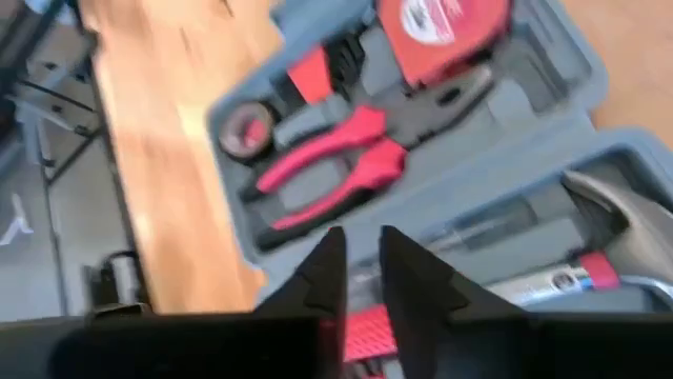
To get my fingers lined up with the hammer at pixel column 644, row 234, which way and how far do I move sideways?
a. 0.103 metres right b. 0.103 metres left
a. 0.103 metres right
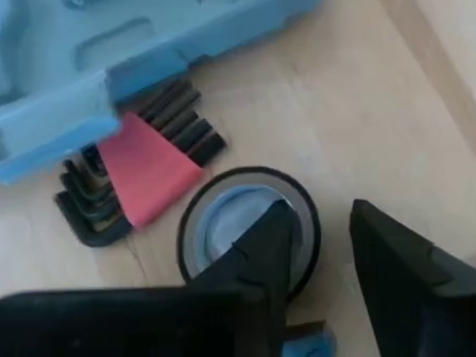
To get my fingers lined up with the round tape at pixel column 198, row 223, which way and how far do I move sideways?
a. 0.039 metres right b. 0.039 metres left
b. 0.039 metres left
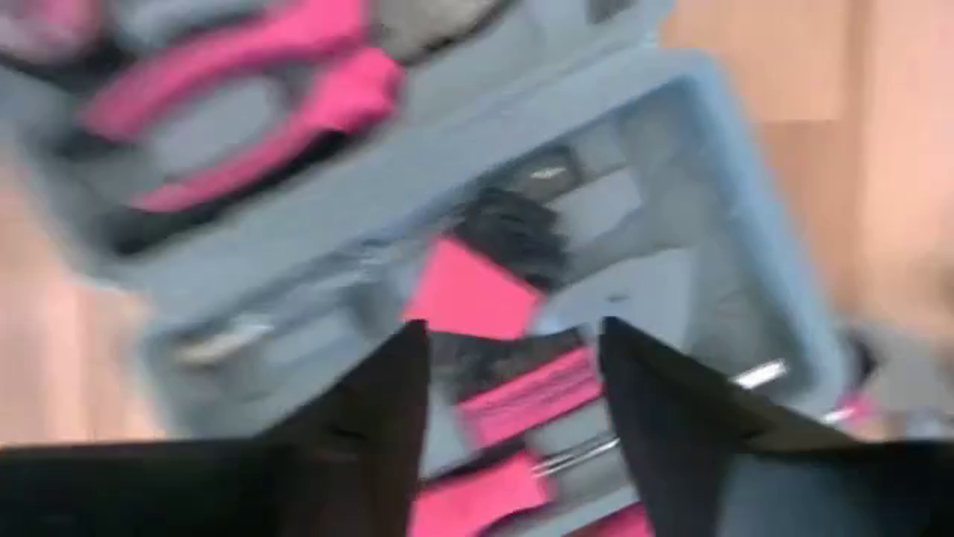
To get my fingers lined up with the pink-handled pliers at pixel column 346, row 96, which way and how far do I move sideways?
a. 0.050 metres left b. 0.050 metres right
a. 0.050 metres left
